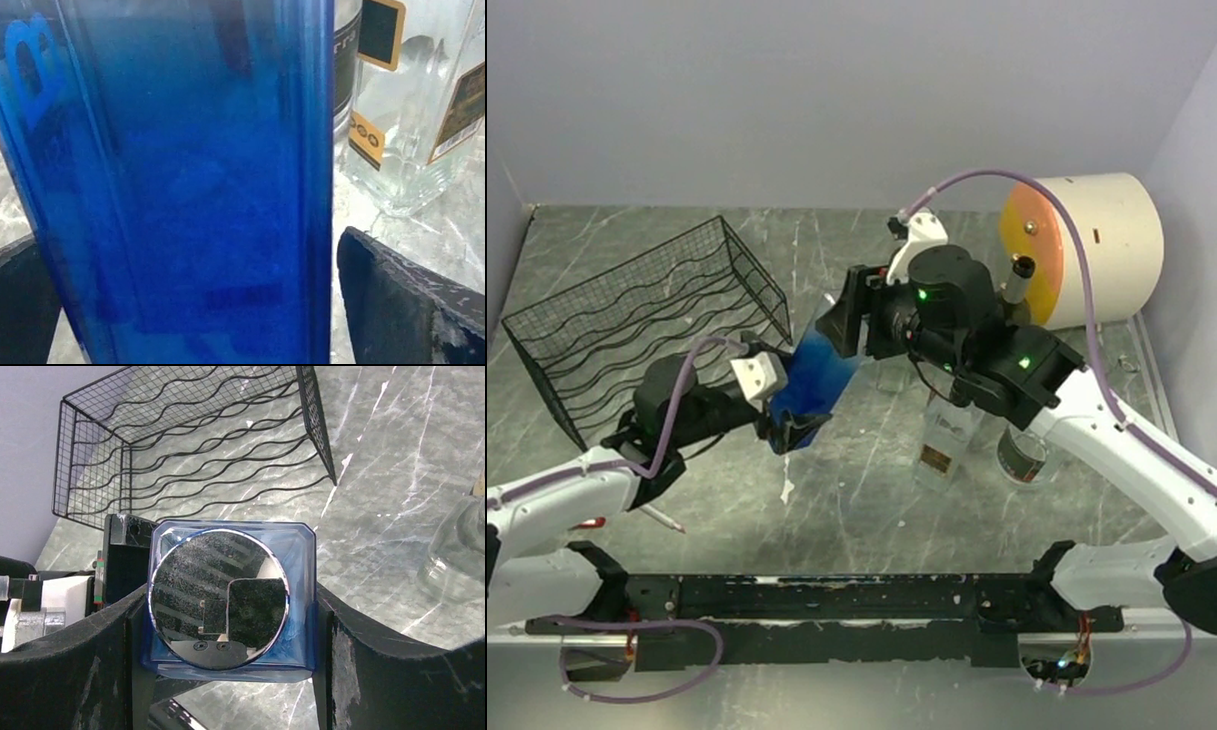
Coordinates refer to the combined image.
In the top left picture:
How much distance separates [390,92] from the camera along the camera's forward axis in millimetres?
271

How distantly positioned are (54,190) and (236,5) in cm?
5.1

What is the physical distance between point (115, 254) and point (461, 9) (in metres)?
0.184

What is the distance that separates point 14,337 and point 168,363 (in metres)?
0.037

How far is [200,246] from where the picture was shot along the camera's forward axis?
0.339 feet

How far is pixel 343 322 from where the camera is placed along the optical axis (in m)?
0.307

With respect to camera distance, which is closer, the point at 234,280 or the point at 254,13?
the point at 254,13

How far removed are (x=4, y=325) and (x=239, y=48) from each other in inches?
3.01

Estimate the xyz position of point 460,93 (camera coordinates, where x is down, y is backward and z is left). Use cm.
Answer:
(-4.5, -24.8, -11.0)

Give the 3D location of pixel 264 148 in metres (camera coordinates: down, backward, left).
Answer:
(-0.006, -0.093, -0.004)

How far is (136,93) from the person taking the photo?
8.7 centimetres

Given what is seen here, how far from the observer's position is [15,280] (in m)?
0.107

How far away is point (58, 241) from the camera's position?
4.01 inches

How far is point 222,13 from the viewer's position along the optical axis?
0.265ft

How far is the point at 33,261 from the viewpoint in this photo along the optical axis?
11.7cm

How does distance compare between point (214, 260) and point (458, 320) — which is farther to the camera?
point (214, 260)
